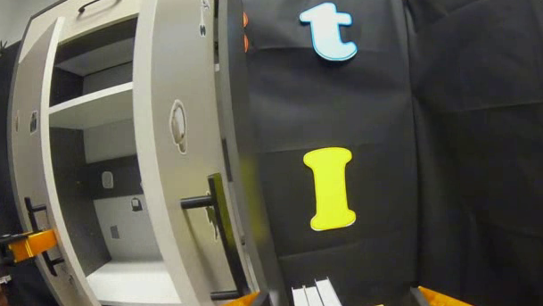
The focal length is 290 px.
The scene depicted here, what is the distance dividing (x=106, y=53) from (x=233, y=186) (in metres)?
0.183

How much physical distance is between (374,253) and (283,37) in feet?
1.103

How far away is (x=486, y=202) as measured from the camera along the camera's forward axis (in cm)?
22.4

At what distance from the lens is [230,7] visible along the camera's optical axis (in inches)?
6.69

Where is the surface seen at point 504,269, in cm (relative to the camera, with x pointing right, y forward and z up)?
(22.6, 19.3, -13.4)

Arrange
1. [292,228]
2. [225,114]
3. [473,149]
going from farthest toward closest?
[292,228], [473,149], [225,114]

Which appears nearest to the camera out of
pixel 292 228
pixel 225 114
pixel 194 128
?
pixel 194 128

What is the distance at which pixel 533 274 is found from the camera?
0.503 feet

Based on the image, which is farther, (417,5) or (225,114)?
(417,5)

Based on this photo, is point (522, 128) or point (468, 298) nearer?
point (522, 128)

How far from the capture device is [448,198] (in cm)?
28.7

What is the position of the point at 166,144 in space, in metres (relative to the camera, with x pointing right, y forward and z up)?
(-0.029, 0.076, 0.003)

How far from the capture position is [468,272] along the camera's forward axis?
248mm

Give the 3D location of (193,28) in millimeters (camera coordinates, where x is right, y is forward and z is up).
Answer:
(-37, 112, 61)

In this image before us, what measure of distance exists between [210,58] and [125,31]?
0.091 meters

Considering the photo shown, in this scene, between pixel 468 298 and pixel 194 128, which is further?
pixel 468 298

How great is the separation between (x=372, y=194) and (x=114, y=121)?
0.310m

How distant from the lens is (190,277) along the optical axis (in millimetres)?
69

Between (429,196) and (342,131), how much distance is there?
0.480 feet

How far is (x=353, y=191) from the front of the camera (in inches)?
13.14

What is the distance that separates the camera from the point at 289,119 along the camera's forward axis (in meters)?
0.331

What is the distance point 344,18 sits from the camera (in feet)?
1.115

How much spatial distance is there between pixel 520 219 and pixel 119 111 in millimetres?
367
